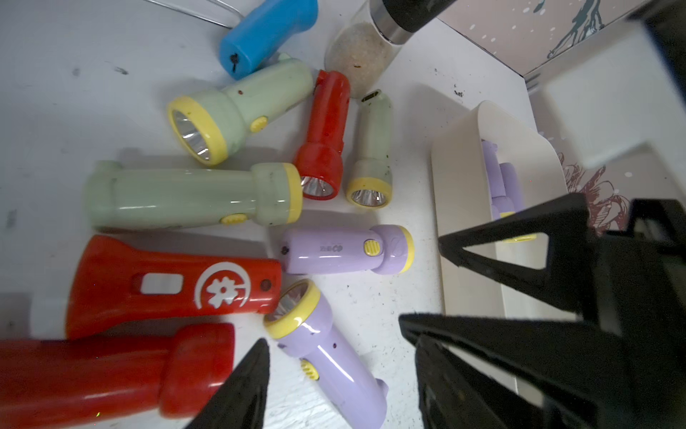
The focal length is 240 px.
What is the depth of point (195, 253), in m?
0.17
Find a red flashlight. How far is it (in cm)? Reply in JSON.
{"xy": [318, 161], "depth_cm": 19.6}
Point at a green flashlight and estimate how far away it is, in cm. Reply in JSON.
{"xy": [213, 118], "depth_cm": 15.6}
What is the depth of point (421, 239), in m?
0.30
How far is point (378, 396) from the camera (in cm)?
19.0
